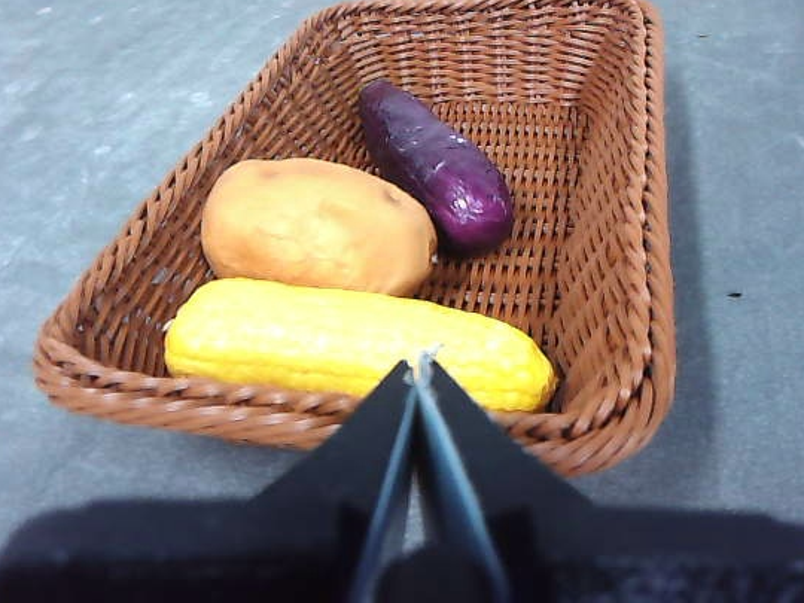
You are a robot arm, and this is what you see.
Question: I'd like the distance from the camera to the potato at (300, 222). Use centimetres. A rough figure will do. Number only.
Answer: 24

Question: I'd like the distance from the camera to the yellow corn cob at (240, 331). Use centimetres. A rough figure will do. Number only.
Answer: 22

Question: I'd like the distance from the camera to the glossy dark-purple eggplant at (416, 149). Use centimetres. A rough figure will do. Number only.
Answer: 29

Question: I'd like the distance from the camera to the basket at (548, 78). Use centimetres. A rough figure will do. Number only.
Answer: 38

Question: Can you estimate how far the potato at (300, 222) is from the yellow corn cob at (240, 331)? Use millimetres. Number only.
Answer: 44

